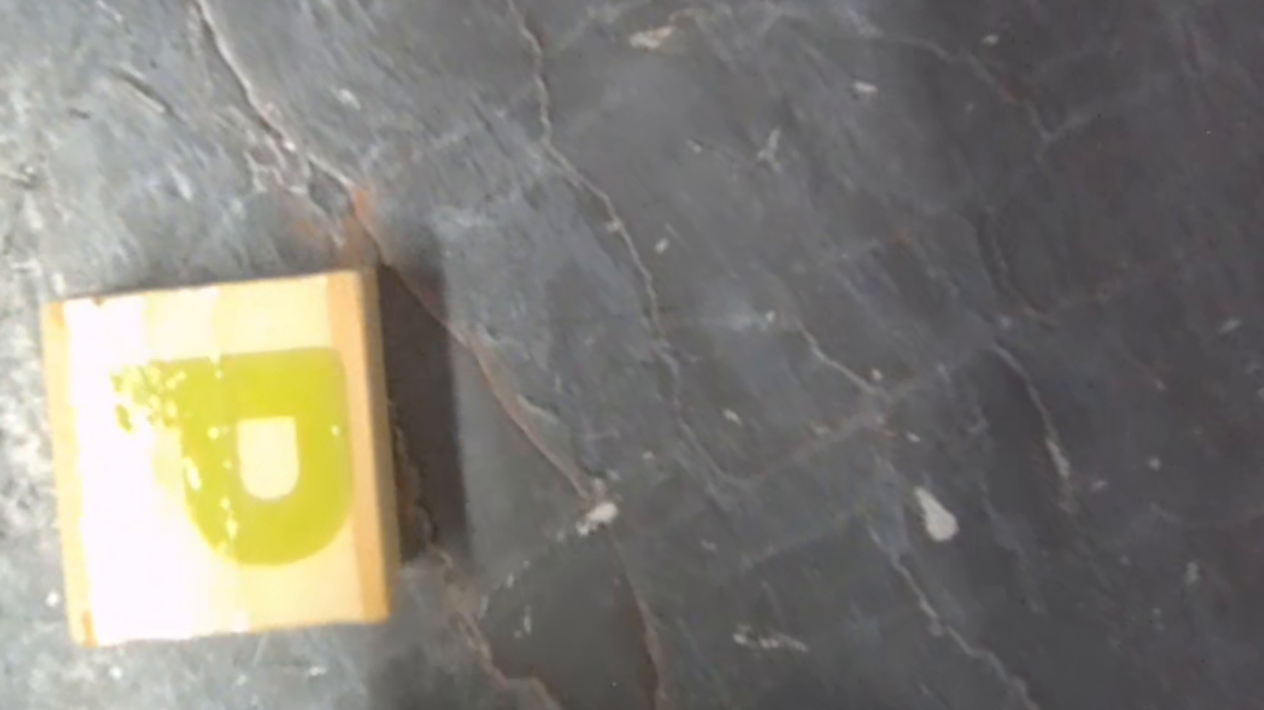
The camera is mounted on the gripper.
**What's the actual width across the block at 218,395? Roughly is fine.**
0.03 m.

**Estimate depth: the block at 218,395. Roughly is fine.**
0.10 m.

